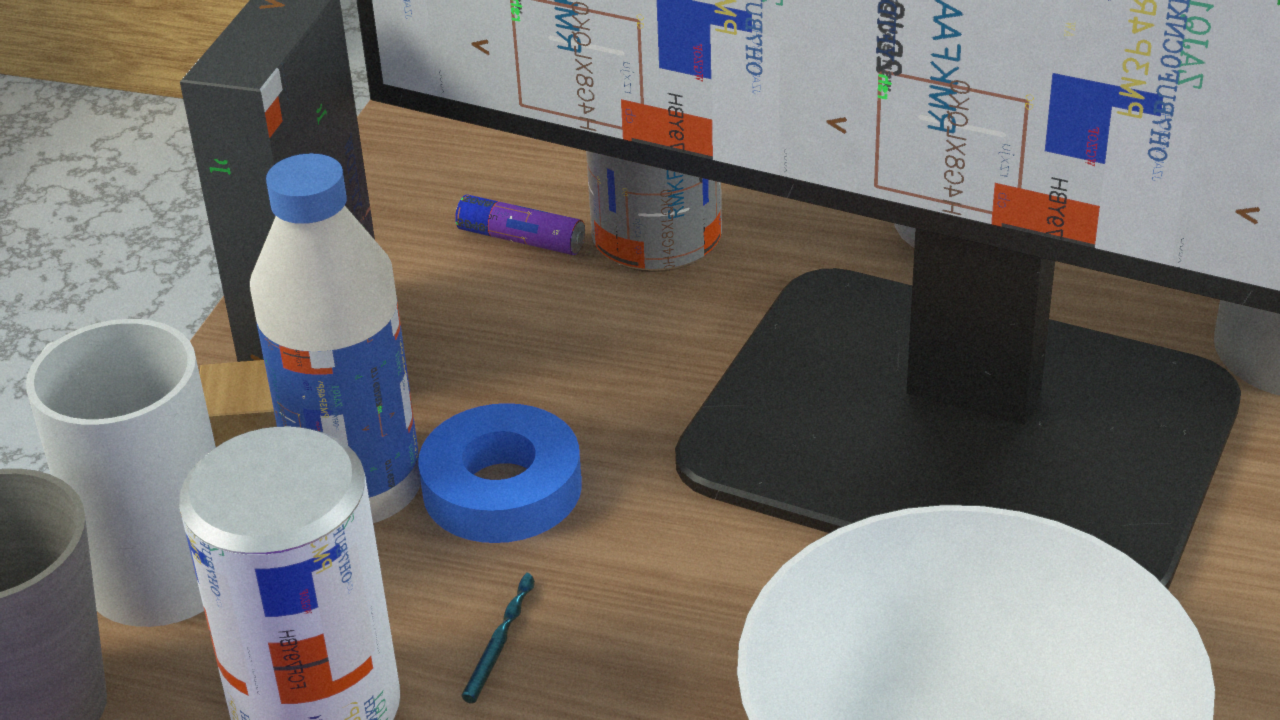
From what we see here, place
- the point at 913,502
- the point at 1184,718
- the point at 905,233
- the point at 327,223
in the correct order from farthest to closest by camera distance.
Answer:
the point at 905,233 > the point at 913,502 > the point at 327,223 > the point at 1184,718

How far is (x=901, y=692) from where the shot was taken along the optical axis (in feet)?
2.63

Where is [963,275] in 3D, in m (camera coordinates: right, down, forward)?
(0.138, -0.036, 0.881)

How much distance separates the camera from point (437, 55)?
0.93 metres

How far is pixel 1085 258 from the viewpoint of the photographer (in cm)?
83.6

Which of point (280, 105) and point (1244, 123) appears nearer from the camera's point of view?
point (1244, 123)

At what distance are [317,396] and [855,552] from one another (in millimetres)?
228

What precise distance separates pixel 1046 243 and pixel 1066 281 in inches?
6.95

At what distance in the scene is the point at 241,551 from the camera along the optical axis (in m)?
0.71

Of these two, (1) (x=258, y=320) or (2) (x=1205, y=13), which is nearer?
(2) (x=1205, y=13)

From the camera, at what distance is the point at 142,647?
84.4 centimetres

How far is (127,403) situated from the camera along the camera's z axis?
85.8cm

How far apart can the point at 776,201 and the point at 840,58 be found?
24.6 cm

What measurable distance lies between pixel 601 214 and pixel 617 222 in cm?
1.1

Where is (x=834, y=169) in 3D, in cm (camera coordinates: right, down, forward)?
(8.1, -8.0, 86.5)

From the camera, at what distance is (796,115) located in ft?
2.81

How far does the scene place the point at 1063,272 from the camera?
1017 mm
